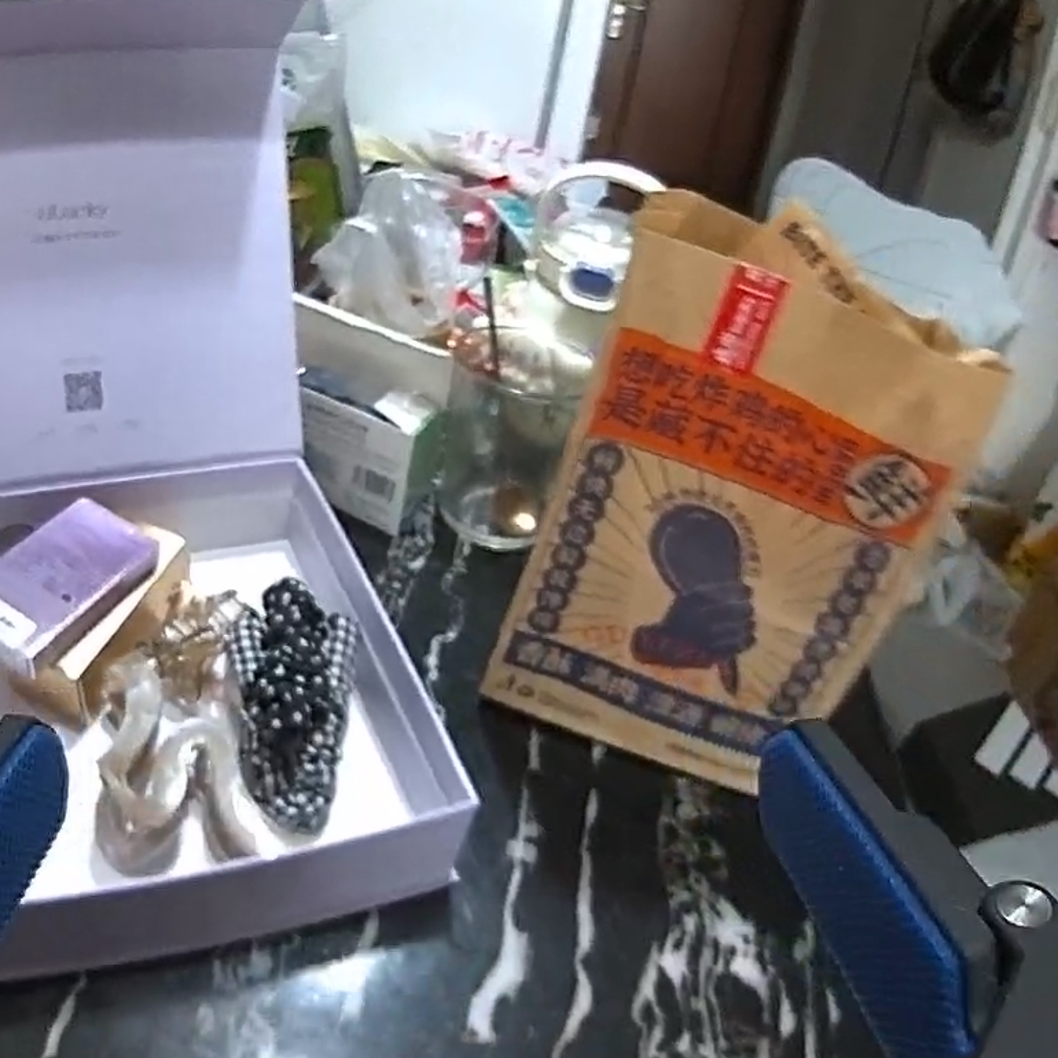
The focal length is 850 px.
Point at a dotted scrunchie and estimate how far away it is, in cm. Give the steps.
Pixel: (293, 690)
Edge pixels: (237, 704), (347, 710)
Size in pixels = √((347 − 237)² + (710 − 704)²) = 110 px
True size ≈ 4.5 cm
Depth = focal length × true size / size in pixels = 850 × 4.5 / 110 = 34.8 cm
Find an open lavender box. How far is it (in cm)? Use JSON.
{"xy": [418, 746], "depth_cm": 32.8}
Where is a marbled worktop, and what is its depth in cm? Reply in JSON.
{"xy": [569, 1049], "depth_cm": 25.9}
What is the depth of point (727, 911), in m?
0.313
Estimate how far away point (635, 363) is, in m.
0.293
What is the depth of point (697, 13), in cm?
319.4
